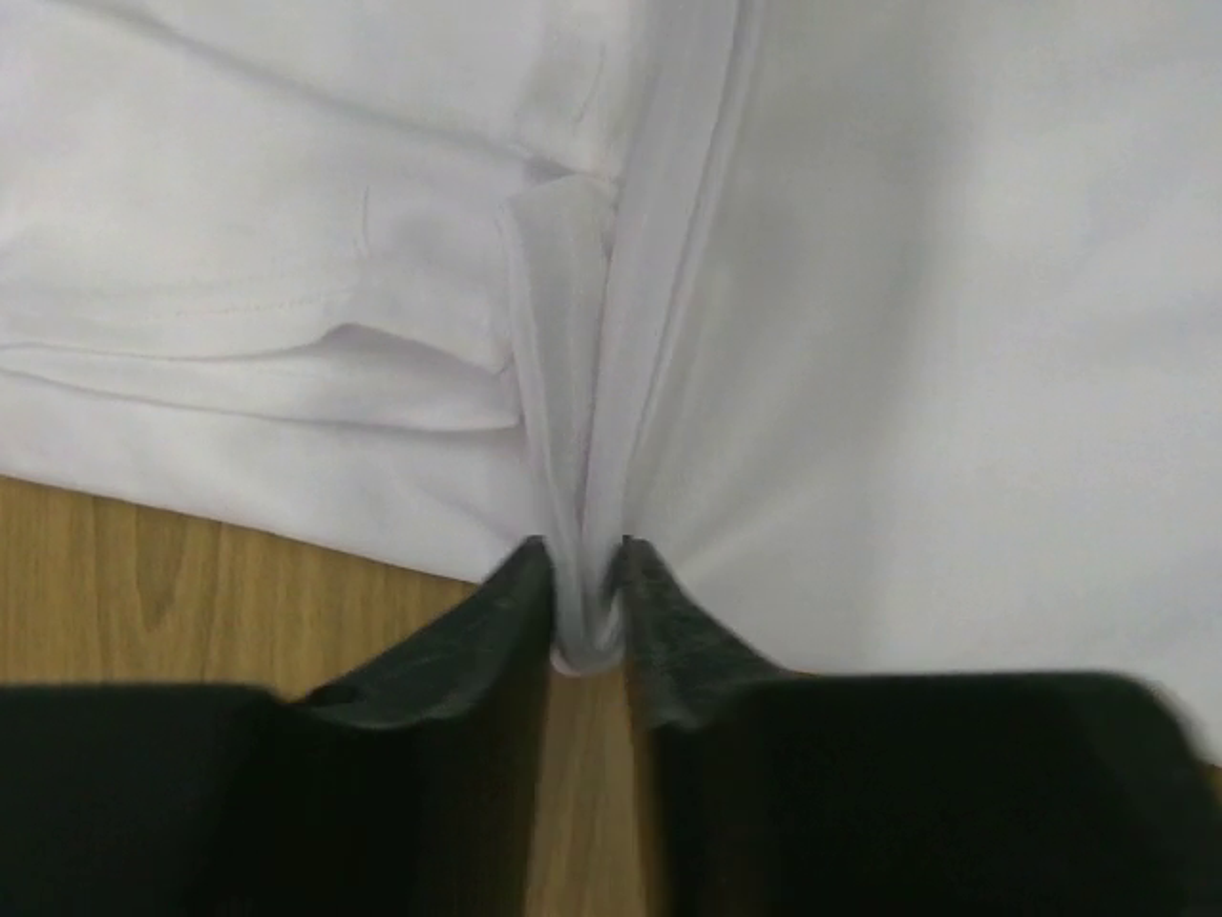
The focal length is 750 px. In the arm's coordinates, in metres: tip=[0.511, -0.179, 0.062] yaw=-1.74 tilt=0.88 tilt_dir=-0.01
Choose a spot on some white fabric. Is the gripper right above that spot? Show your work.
White fabric: pixel (930, 449)
Spot straight below the gripper: (587, 550)
Gap right in the picture: about 0.072 m
Gap up in the picture: about 0.019 m
Picture right, in the arm's axes = (cos(yaw), sin(yaw)) = (cos(-1.74), sin(-1.74)) = (-0.168, -0.986)
Picture up, in the arm's axes = (-sin(yaw), cos(yaw)) = (0.986, -0.168)
Move = gap right * picture right + gap up * picture up = 0.072 * (-0.168, -0.986) + 0.019 * (0.986, -0.168) = (0.007, -0.074) m
New position = tip + move = (0.511, -0.179) + (0.007, -0.074) = (0.518, -0.253) m
Distance to move = sqrt(0.007^2 + (-0.074)^2) = 0.074 m
Lined up (within 0.02 m)? 0.074 >= 0.02, so no
